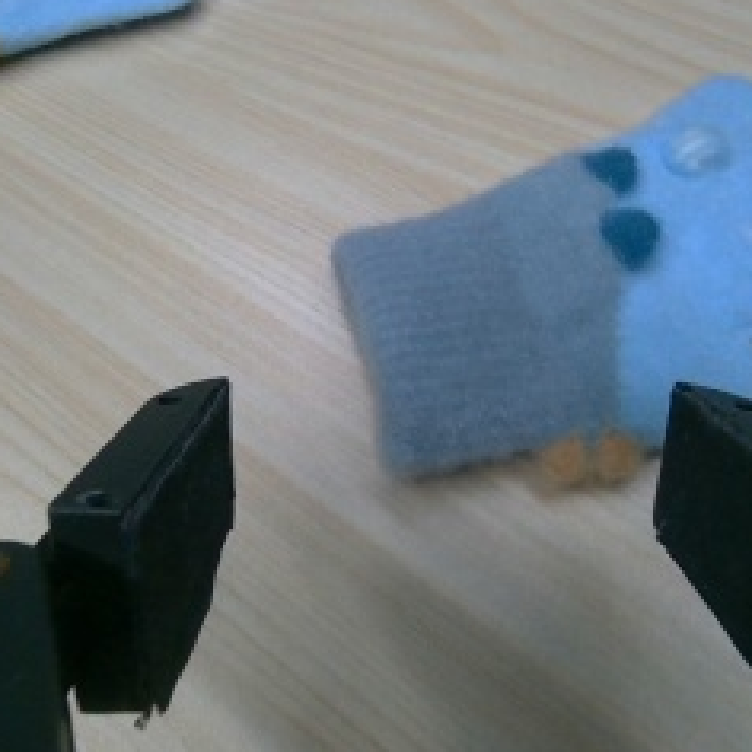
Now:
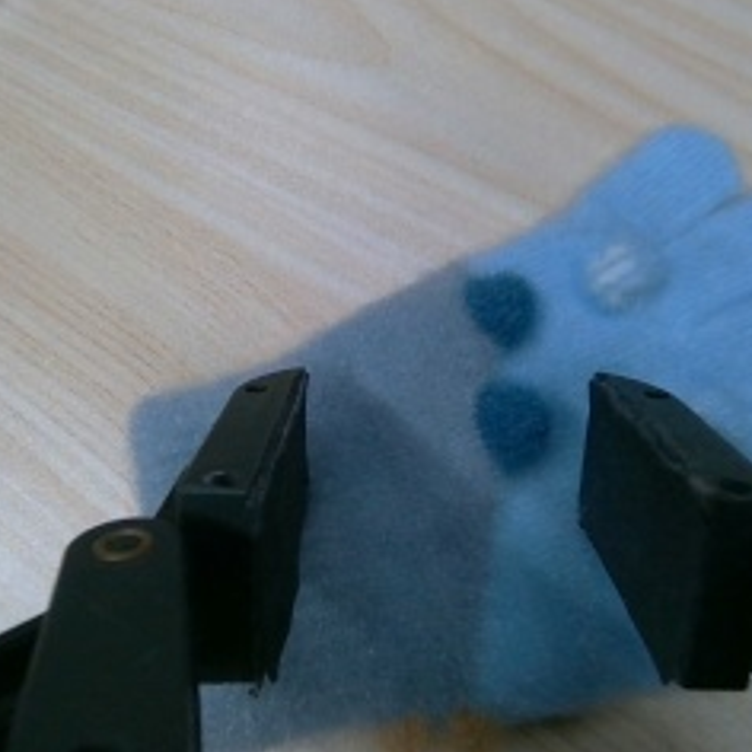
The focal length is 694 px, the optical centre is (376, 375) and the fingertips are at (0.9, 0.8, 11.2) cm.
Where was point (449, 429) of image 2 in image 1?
[581, 243]
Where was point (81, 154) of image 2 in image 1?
[271, 109]
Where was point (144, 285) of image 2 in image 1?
[324, 186]
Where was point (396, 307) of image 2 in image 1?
[531, 175]
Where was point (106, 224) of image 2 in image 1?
[292, 150]
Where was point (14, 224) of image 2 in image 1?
[220, 153]
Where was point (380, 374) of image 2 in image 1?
[523, 216]
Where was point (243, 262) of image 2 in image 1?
[401, 171]
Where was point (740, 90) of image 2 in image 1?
out of view
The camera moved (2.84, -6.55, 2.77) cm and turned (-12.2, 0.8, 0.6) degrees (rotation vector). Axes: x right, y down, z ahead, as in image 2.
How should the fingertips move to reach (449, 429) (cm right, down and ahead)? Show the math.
In image 1: (581, 243)
Lens distortion: small
Without the rotation = (581, 243) rotated by (12.2, -0.8, -0.6) degrees = (582, 79)
Shift in y = 79 - 429 = -350 px
Pixels from centre = 79 - 375 = -296 px
Depth = (focal length × move down - pixels from centre × move ahead) / shift = (694 × (-6.55) - (-296) × 2.77) / (-350) = (-4545.7 - (-819.92)) / (-350) = -3725.78 / (-350) = 10.6 cm
Right of the camera = (x - centre x) × depth / focal length = (449 - 376) × 10.6 / 694 = 1.1 cm
Down from the camera = (y - centre y) × depth / focal length = (429 - 375) × 10.6 / 694 = 0.8 cm
From the fingertips = (right, down, depth) - fingertips = (1.1, 0.8, 10.6) - (0.9, 0.8, 11.2) = (0.2, 0.0, -0.6) cm
If I closed now, would that point be between the fingertips? yes
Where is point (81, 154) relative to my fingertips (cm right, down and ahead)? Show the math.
In image 1: (271, 109)
Lens distortion: small
Without the rotation = (271, 109) rotated by (12.2, -0.8, -0.6) degrees = (244, -78)
Shift in y = -78 - 154 = -232 px
Pixels from centre = -78 - 375 = -453 px
Depth = (focal length × move down - pixels from centre × move ahead) / shift = (694 × (-6.55) - (-453) × 2.77) / (-232) = (-4545.7 - (-1254.81)) / (-232) = -3290.89 / (-232) = 14.2 cm
Right of the camera = (x - centre x) × depth / focal length = (81 - 376) × 14.2 / 694 = -6.0 cm
Down from the camera = (y - centre y) × depth / focal length = (154 - 375) × 14.2 / 694 = -4.5 cm
From the fingertips = (right, down, depth) - fingertips = (-6.0, -4.5, 14.2) - (0.9, 0.8, 11.2) = (-6.9, -5.3, 3.0) cm
If I closed now, would that point be between the fingertips? no
